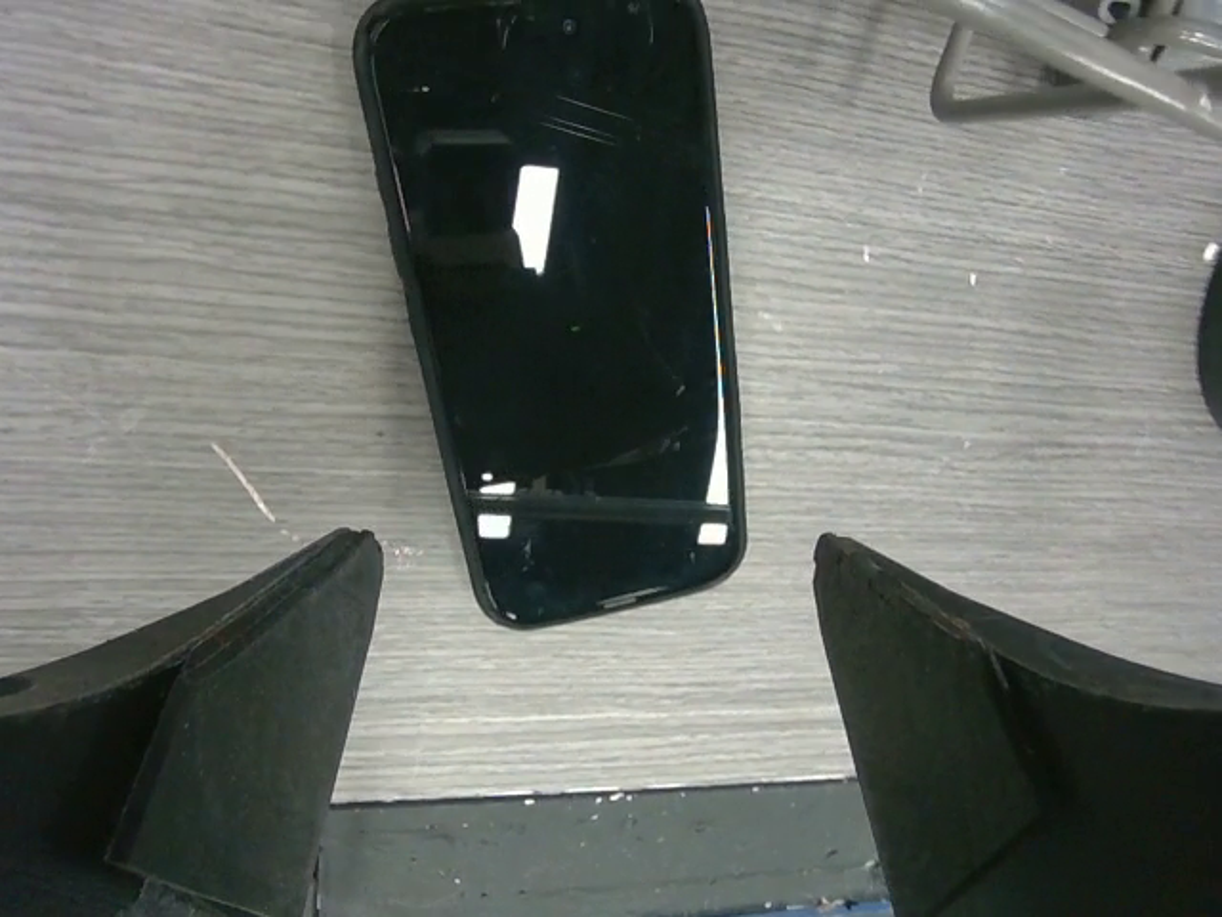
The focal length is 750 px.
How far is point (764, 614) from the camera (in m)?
0.230
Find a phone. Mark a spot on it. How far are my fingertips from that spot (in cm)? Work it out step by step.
Where the fingertips would meet: at (596, 554), depth ~ 14.9 cm
Phone: at (545, 128), depth ~ 16.4 cm
Ahead = object depth - fingertip depth = 16.4 - 14.9 = 1.5 cm
Right of the fingertips ~ -1.2 cm
Down from the fingertips ~ -9.1 cm
Straight-line distance = sqrt(ahead**2 + right**2 + down**2) = sqrt(1.5**2 + (-1.2)**2 + (-9.1)**2) = 9.3 cm
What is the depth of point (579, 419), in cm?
18.7
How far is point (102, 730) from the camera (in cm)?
6.9
